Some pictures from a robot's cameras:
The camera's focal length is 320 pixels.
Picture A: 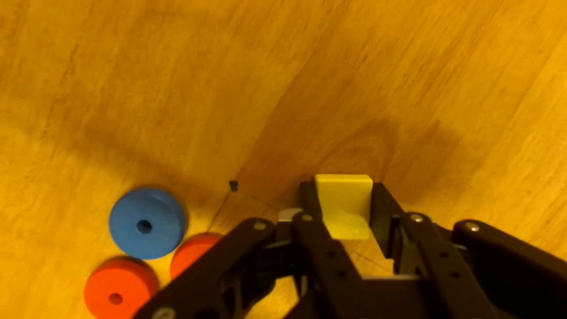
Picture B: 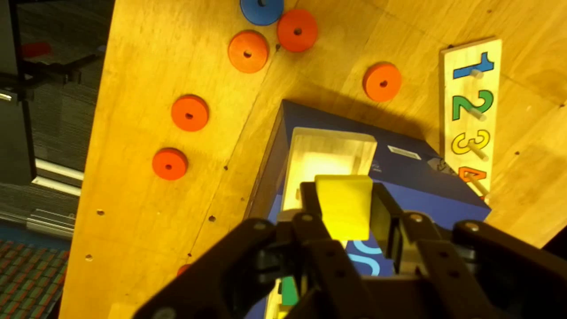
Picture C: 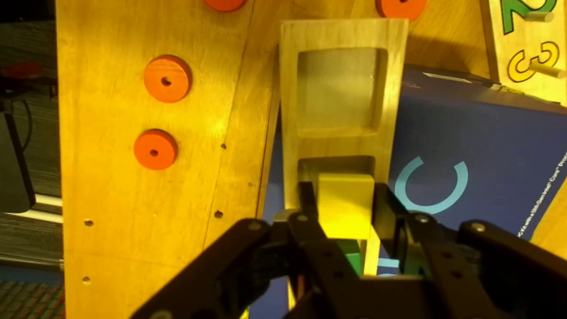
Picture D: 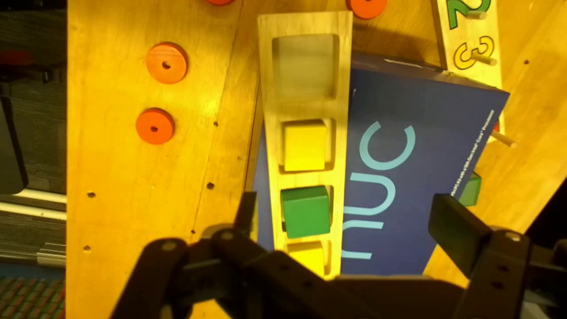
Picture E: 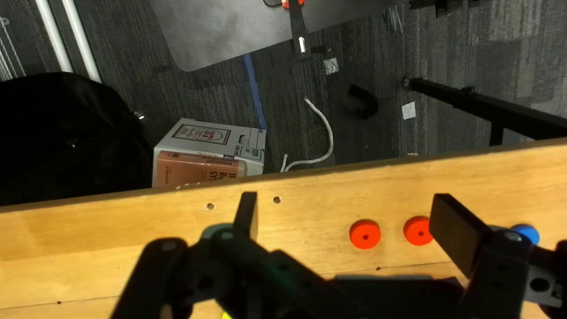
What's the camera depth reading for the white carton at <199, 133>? Close to 116.1 centimetres.
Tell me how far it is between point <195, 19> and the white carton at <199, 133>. About 74.1 centimetres, straight-line.
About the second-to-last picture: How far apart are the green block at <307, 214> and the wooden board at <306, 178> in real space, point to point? Around 2.7 centimetres.
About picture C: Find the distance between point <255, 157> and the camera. Somewhere near 31.2 centimetres.
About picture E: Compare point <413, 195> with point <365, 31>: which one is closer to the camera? Point <413, 195>, I think.
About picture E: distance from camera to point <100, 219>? I'd estimate 40.1 centimetres.
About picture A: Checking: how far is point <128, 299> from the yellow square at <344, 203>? Estimated: 12.6 centimetres.
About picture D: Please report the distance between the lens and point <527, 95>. 37.4 centimetres from the camera.
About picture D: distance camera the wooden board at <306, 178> The wooden board at <306, 178> sits about 23.0 centimetres away.
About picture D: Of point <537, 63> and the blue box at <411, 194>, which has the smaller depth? The blue box at <411, 194>, it seems.
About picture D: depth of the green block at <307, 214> I'd say 23.1 centimetres.
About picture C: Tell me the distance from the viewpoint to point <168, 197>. It's 32.6 centimetres away.
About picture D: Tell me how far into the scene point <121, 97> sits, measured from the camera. That's 32.3 centimetres.
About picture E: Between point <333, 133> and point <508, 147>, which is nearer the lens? Point <508, 147> is closer.
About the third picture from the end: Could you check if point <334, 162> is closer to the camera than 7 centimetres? Nope
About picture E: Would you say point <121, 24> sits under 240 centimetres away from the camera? Yep
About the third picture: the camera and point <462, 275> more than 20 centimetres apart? Nope
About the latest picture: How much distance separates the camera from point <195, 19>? Roughly 44.8 centimetres from the viewpoint.
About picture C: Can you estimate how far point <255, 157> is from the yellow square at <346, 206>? Estimated: 16.0 centimetres.
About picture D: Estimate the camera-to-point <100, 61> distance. It's roughly 30.6 centimetres from the lens.
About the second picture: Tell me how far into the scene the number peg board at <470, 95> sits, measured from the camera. 33.3 centimetres.
